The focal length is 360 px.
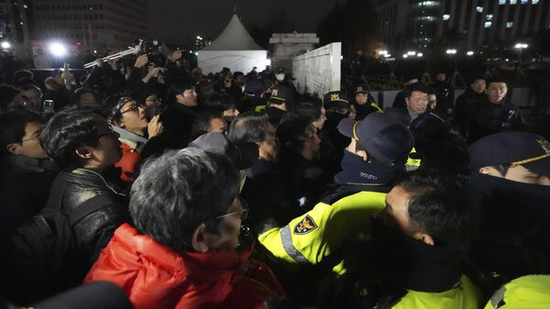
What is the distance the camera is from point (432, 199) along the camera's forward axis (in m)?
1.44

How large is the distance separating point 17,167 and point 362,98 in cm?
511

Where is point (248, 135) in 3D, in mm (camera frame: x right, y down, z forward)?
(-213, -157, 2922)

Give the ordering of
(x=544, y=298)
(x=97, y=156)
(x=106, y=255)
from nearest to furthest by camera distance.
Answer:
(x=544, y=298) → (x=106, y=255) → (x=97, y=156)

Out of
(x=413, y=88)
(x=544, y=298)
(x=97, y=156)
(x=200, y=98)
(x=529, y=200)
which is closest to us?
(x=544, y=298)

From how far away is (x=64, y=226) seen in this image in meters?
1.83

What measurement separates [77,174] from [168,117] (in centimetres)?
294

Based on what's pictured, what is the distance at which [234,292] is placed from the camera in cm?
133

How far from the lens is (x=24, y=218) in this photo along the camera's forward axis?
2.28 m

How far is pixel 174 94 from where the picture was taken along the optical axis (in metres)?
5.32

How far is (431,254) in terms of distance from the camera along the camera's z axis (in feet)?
4.52

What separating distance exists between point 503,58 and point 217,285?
3737cm

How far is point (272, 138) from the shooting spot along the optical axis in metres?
2.96

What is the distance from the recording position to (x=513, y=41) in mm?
58781

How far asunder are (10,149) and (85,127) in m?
1.01

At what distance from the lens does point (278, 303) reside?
1087mm

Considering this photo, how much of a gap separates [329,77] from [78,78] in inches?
473

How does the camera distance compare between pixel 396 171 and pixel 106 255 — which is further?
pixel 396 171

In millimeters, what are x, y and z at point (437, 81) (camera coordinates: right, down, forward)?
(3983, -1795, 8773)

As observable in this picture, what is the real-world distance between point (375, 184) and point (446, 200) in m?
0.53

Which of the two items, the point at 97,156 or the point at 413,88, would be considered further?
the point at 413,88

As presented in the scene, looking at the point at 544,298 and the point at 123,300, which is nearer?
the point at 123,300

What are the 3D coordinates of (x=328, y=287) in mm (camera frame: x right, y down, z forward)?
(224, 556, 1498)
